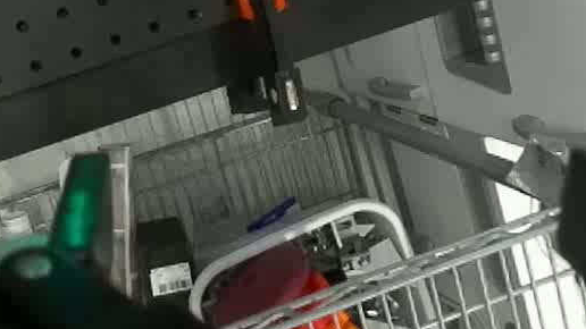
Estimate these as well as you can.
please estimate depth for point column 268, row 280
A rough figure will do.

110 cm

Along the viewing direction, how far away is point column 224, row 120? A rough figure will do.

126 cm

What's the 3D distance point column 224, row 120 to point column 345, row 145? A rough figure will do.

20 cm

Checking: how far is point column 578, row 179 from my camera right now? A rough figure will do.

16 cm

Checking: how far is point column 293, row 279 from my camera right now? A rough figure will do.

108 cm

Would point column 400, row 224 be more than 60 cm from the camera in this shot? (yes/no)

Yes

